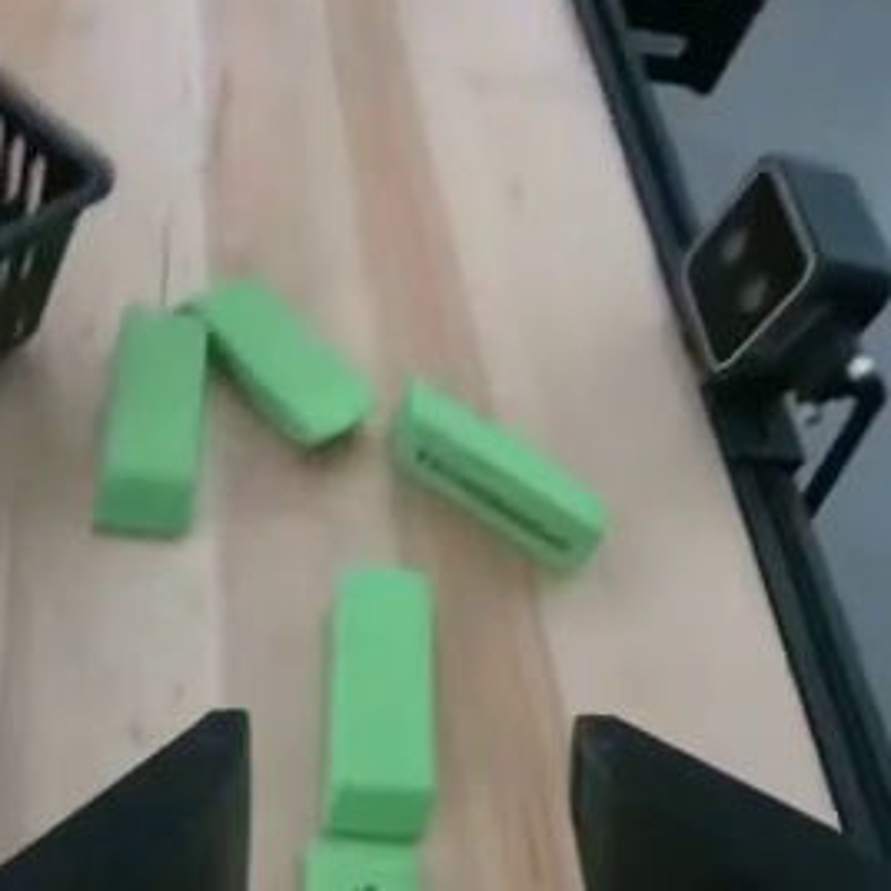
What is the real-world size of the green Ticonderoga eraser @ [463, 457] at its longest (cm)? Just the number.
5.6
To pick up the green Ticonderoga eraser @ [463, 457], how wide is it across (cm)? Just the number.
2.0
Could you estimate how far the green Ticonderoga eraser @ [463, 457] is from the camera (cm)? Just the number.
25.4
Quick one: depth of the black frame rail (cm)? Just the number.
29.7
